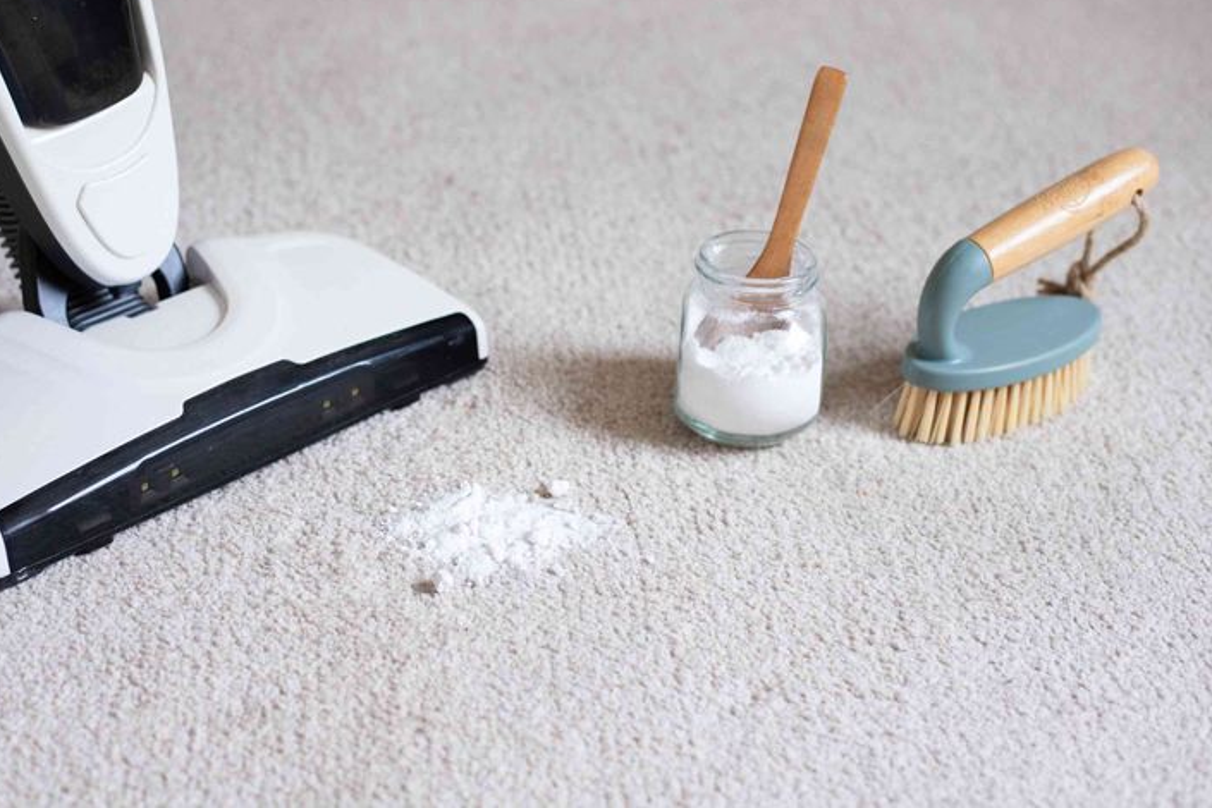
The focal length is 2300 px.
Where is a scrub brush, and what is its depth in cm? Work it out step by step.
Location: (1011, 332)
Endpoints: (929, 439), (1125, 150)
Size in the image = √((1125 − 929)² + (439 − 150)²) = 349 px
Real size ≈ 14.7 cm
Depth = focal length × real size / size in the image = 2300 × 14.7 / 349 = 96.9 cm
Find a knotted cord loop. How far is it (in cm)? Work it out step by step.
Location: (1092, 267)
Endpoints: (1044, 294), (1145, 215)
Size in the image = √((1145 − 1044)² + (294 − 215)²) = 128 px
Real size ≈ 5.7 cm
Depth = focal length × real size / size in the image = 2300 × 5.7 / 128 = 102.4 cm
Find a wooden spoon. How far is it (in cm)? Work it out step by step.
Location: (791, 198)
Endpoints: (712, 346), (839, 71)
Size in the image = √((839 − 712)² + (346 − 71)²) = 303 px
Real size ≈ 12.3 cm
Depth = focal length × real size / size in the image = 2300 × 12.3 / 303 = 93.4 cm
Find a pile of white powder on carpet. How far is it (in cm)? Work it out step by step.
Location: (494, 533)
Endpoints: (397, 538), (609, 521)
Size in the image = √((609 − 397)² + (538 − 521)²) = 213 px
Real size ≈ 8.6 cm
Depth = focal length × real size / size in the image = 2300 × 8.6 / 213 = 92.9 cm
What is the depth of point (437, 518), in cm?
94.1
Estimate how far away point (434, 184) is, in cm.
119.7
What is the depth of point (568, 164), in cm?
121.9
